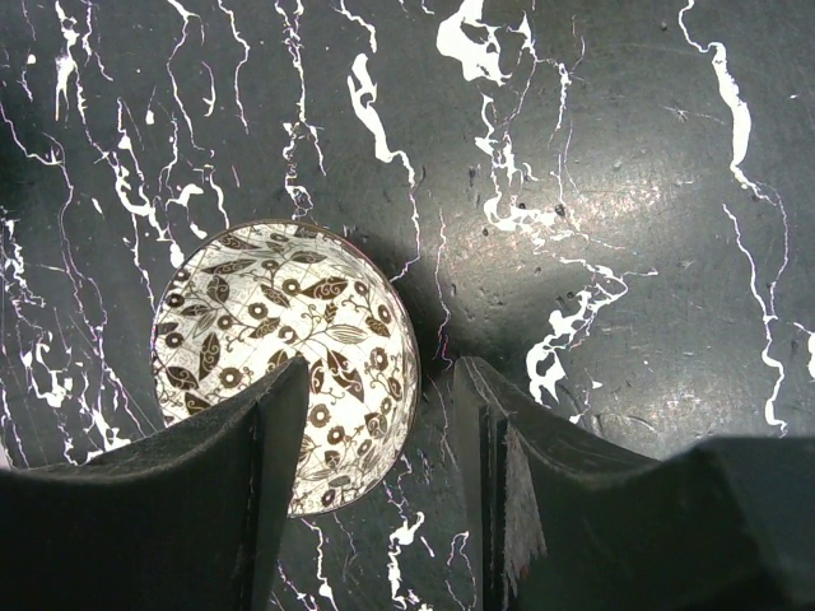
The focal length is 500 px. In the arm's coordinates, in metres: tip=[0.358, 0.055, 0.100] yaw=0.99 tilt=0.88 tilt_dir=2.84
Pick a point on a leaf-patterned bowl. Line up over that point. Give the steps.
Leaf-patterned bowl: pixel (273, 292)
Going straight down, the gripper lands at: (445, 338)
Gap right in the picture ≈ -0.077 m
Gap up in the picture ≈ 0.022 m
Picture right, in the arm's axes = (cos(yaw), sin(yaw)) = (cos(0.99), sin(0.99)) = (0.549, 0.836)
Picture up, in the arm's axes = (-sin(yaw), cos(yaw)) = (-0.836, 0.549)
Move = gap right × picture right + gap up × picture up = -0.077 × (0.549, 0.836) + 0.022 × (-0.836, 0.549) = (-0.061, -0.052) m
New position = tip + move = (0.358, 0.055) + (-0.061, -0.052) = (0.297, 0.003) m
Length of the move = √((-0.061)² + (-0.052)²) = 0.080 m
Already lined up (within 0.02 m)? 0.080 ≥ 0.02, so no
